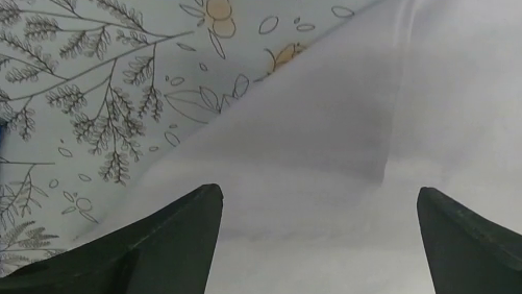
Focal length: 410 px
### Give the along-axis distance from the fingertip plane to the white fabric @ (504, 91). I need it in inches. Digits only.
1.8

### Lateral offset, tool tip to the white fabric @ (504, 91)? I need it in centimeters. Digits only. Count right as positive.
7.8

